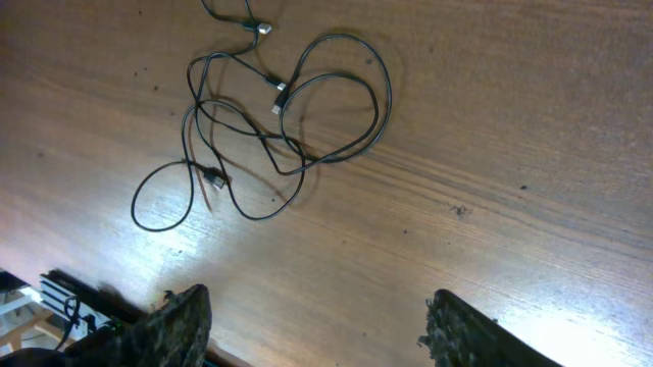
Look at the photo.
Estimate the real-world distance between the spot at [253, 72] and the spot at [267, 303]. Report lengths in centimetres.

Estimated: 28.2 centimetres.

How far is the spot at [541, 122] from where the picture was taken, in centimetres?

It's roughly 28.1 centimetres from the lens.

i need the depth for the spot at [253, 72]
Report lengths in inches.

14.7 inches.

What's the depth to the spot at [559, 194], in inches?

The depth is 11.2 inches.

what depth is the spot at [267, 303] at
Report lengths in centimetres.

Approximately 42.1 centimetres.

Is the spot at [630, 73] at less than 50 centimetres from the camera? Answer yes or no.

yes

